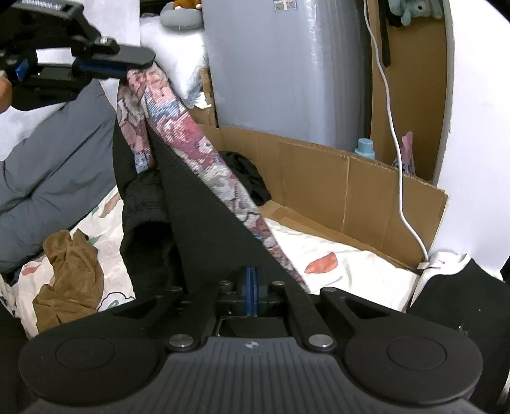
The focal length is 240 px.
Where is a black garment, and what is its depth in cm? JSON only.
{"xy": [245, 170], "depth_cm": 74.0}
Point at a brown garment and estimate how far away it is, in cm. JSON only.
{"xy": [75, 295], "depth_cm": 42.5}
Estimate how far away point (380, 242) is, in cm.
50.0
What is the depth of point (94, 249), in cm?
58.2
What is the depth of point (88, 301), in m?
0.437
